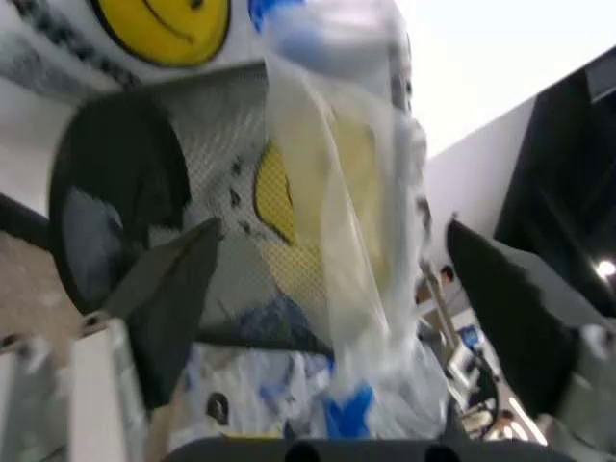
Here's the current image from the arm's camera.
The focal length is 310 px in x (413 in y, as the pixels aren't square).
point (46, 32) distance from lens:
24 centimeters
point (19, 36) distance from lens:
23 centimeters
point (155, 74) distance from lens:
34 centimeters
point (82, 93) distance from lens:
29 centimeters
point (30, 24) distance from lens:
23 centimeters
